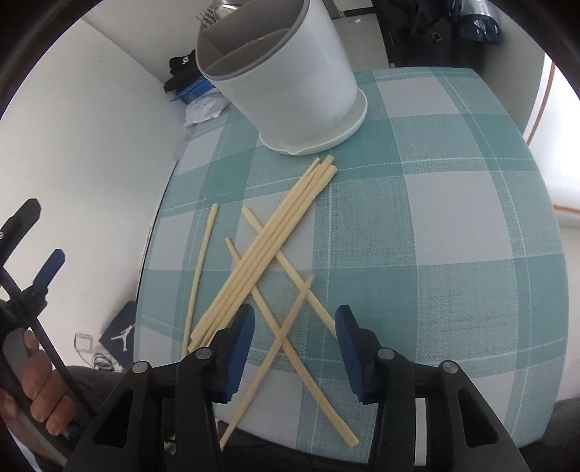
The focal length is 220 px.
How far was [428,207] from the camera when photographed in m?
0.131

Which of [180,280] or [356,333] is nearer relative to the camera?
[356,333]

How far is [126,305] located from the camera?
0.750m

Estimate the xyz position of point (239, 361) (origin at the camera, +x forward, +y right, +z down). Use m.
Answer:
(0.083, -0.023, 0.045)

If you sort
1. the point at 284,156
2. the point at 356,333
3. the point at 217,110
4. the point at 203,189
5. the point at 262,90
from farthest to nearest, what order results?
the point at 217,110 > the point at 203,189 > the point at 284,156 > the point at 262,90 > the point at 356,333

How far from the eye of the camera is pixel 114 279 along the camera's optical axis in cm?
73.8

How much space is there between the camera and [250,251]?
0.174m

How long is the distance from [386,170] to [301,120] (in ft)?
0.247

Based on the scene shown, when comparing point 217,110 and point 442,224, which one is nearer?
point 442,224

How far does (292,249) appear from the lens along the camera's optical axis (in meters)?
0.165

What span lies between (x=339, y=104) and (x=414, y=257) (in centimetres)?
12.6

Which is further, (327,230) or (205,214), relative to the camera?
(205,214)

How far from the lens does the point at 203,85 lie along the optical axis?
872 millimetres

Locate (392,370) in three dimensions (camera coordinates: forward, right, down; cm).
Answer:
(6.6, 3.4, 4.2)

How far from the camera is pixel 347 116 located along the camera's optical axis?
0.505 ft

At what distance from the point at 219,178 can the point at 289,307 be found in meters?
0.168

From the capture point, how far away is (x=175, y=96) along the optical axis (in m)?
0.885

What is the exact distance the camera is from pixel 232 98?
0.139 metres

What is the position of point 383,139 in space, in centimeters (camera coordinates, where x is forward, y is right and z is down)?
(16.2, 7.4, -9.6)

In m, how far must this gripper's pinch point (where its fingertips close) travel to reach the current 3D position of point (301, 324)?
0.019

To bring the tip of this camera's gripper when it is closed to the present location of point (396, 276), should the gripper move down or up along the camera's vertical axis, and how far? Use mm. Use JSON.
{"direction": "up", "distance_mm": 22}

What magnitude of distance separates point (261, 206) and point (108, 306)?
97.5 cm

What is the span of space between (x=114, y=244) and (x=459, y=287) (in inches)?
43.02

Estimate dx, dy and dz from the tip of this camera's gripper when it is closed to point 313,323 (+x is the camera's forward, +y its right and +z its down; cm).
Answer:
(1.2, 1.0, 1.0)

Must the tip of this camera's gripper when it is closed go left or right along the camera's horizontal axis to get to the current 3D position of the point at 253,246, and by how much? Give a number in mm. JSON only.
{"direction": "left", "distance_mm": 34}

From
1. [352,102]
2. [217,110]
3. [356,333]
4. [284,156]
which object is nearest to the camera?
[356,333]

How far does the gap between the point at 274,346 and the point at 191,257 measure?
12.7 centimetres
